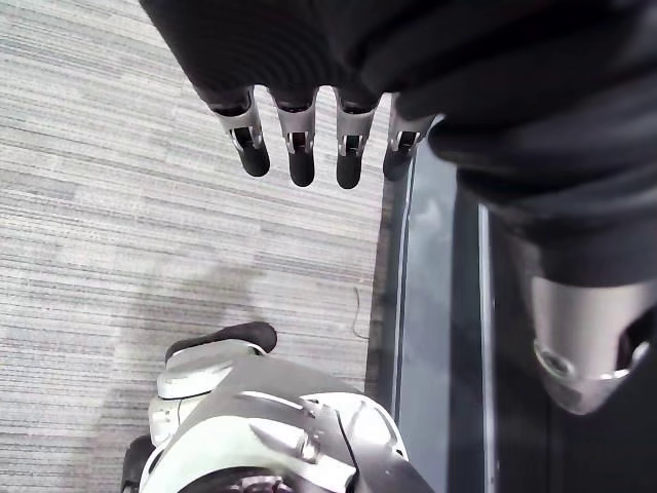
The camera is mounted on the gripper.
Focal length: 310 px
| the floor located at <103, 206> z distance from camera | 52.2 centimeters |
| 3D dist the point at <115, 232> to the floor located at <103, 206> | 4.8 centimeters |
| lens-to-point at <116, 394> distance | 49.5 centimeters |
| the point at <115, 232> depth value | 52.2 centimeters |
